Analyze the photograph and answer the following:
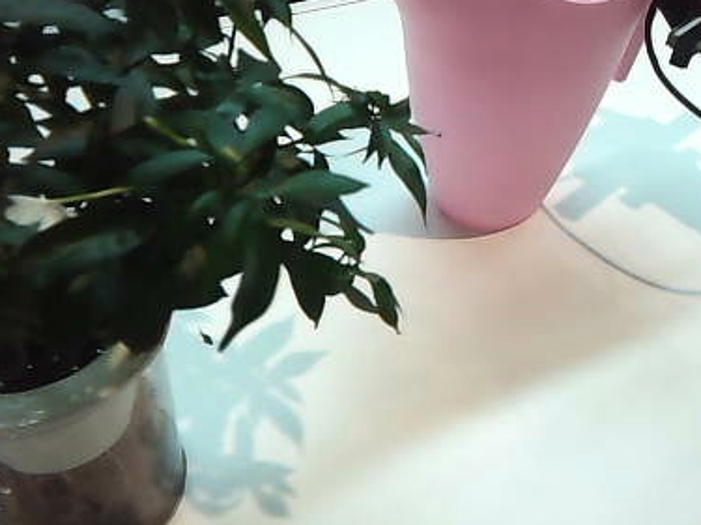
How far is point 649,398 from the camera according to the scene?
492mm

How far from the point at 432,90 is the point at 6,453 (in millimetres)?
294

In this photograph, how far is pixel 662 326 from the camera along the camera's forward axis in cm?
53.0

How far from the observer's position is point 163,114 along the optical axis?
19.9 centimetres

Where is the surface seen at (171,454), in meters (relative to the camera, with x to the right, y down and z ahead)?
(-0.086, 0.093, 0.417)

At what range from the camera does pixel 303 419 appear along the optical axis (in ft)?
1.551

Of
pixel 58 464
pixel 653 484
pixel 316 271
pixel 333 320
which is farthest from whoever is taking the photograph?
pixel 333 320

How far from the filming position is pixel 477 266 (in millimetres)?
557

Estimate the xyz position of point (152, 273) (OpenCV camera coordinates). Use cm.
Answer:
(-4.4, 0.3, 19.3)

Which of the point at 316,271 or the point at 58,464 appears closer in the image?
the point at 316,271

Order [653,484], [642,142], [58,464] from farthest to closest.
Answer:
[642,142] → [653,484] → [58,464]

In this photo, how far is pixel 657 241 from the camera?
0.581 meters

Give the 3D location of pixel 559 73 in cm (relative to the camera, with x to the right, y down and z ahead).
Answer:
(11.5, -10.4, 46.1)

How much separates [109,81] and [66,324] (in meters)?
0.058

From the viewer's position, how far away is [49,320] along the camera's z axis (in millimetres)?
203

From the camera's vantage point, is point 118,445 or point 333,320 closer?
point 118,445

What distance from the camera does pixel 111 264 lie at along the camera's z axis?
19.4cm

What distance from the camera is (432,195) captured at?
1.896 ft

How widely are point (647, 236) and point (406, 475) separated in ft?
0.851

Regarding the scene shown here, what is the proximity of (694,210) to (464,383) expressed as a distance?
0.794ft

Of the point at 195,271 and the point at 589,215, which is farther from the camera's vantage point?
the point at 589,215

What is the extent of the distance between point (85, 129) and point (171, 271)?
0.139ft
